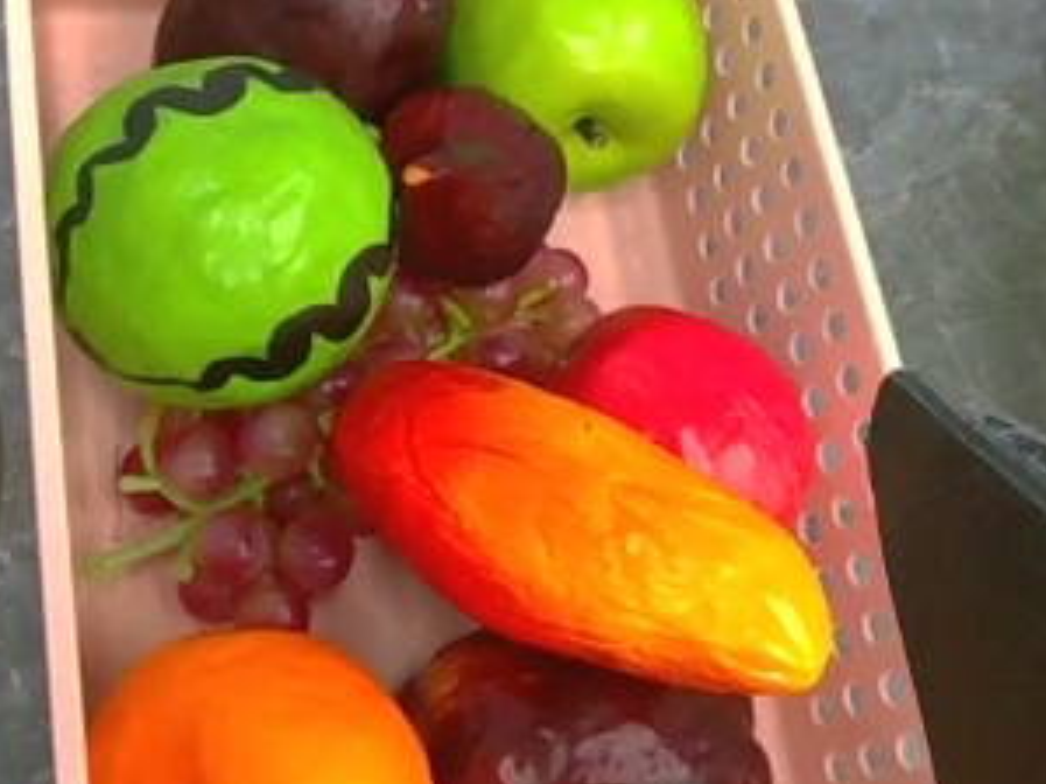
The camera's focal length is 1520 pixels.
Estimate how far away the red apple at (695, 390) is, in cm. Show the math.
Physical span ≈ 6.3 cm
Opposite edges: (588, 327), (814, 460)
Apparent span = √((814 - 588)² + (460 - 327)²) = 262 px
Distance from the camera = focal length · physical span / apparent span = 1520 · 6.3 / 262 = 36.5 cm
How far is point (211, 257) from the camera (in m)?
0.313
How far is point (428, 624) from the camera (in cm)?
38.1
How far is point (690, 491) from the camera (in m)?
0.316
